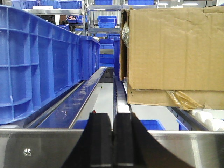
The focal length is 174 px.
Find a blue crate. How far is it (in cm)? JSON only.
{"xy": [38, 59], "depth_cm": 29.8}
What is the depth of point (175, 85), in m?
0.336
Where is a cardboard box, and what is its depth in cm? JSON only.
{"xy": [171, 52], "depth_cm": 33.1}
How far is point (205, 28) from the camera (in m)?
0.320
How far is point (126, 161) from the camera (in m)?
0.071
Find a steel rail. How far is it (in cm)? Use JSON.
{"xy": [35, 147], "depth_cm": 21.4}
